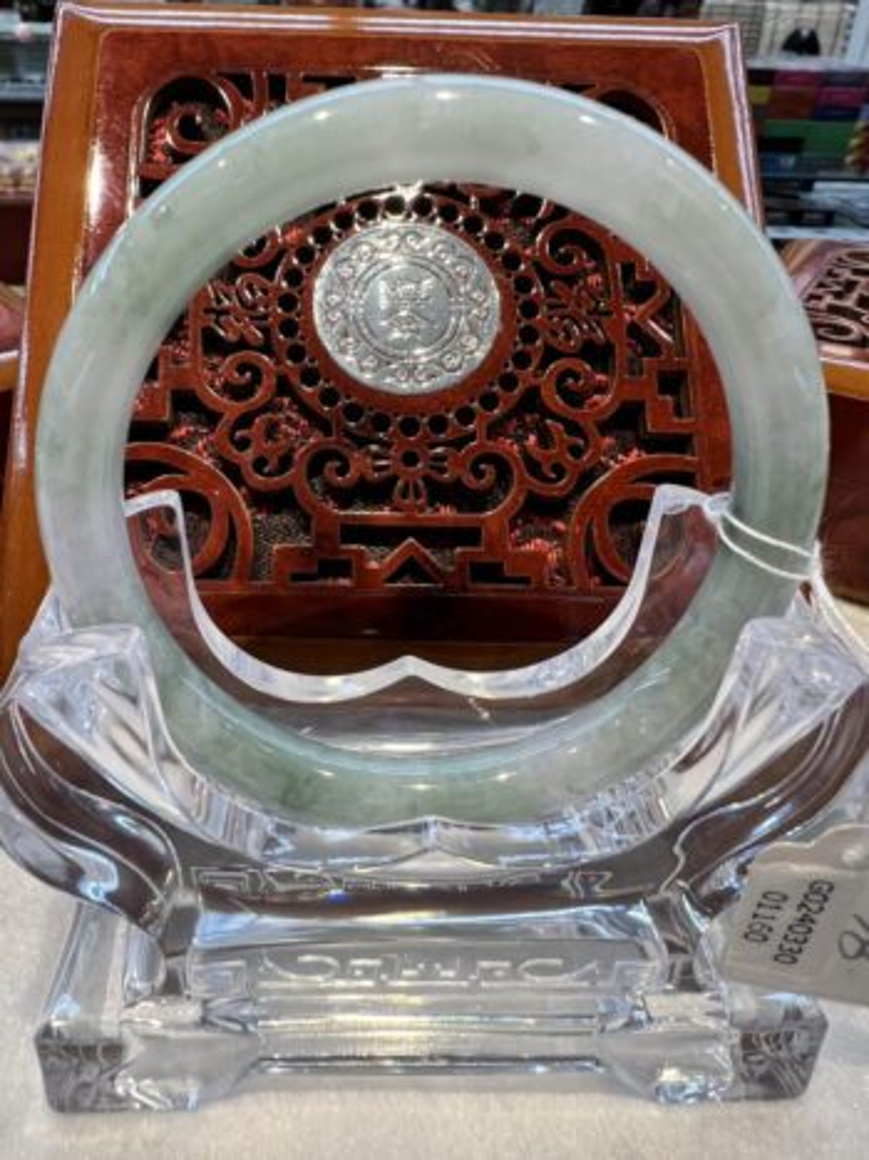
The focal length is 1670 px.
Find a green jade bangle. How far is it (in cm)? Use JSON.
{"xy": [492, 157], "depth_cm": 15.0}
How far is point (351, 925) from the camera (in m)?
0.16
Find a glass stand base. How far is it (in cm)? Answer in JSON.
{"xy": [410, 1009], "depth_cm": 16.0}
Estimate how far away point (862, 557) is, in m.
0.23
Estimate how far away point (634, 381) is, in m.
0.20
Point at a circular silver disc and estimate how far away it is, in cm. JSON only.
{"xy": [405, 309], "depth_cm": 19.9}
